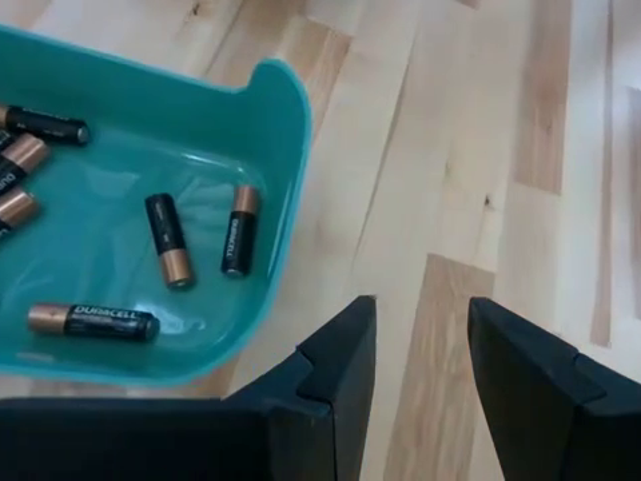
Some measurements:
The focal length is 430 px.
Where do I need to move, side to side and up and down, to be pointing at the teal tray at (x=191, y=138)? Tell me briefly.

Shift it 118 mm to the left and 30 mm up.

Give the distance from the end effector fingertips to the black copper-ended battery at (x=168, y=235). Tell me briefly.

Estimated at 160 mm.

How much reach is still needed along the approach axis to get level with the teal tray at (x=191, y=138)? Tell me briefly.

Around 149 mm forward.

